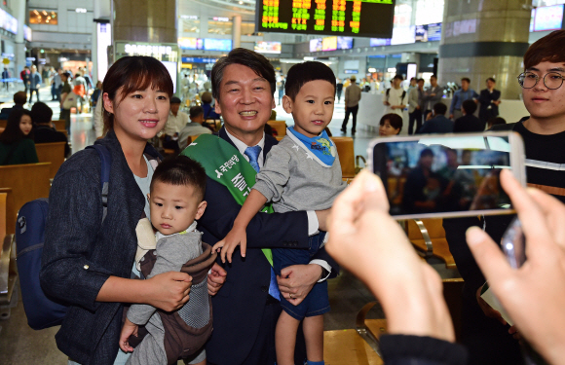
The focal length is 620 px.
How far is the necktie near (255, 165) from me, looking through this camera? Reply in plain English. Estimated at 1.82m.
How far does the green sash lie from the point of view of this shot? Reply in plain English. Close to 1.68m.
Which is nearest the camera out of the toddler's gray outfit near (298, 178) and the backpack? Reply in plain English. It looks like the backpack is nearer.
How long is the backpack in actual size? Reply in plain English. It measures roughly 0.47m.
